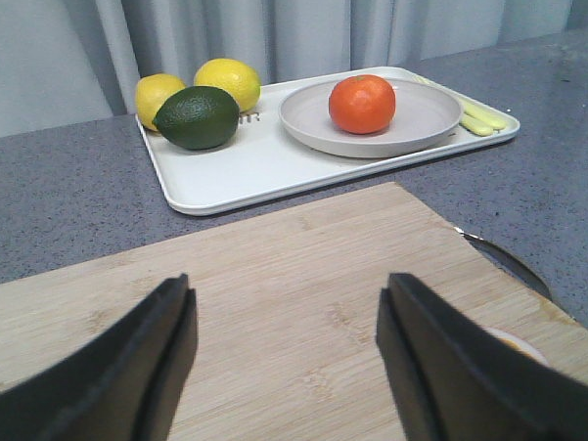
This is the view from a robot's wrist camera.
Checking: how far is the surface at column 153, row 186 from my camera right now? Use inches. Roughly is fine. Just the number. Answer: 18
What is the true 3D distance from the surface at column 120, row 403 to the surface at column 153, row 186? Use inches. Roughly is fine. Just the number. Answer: 15
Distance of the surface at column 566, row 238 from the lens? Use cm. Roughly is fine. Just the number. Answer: 36
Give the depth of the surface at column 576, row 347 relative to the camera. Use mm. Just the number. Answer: 264
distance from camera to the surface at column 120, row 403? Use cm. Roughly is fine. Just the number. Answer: 8
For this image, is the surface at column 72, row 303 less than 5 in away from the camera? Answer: no
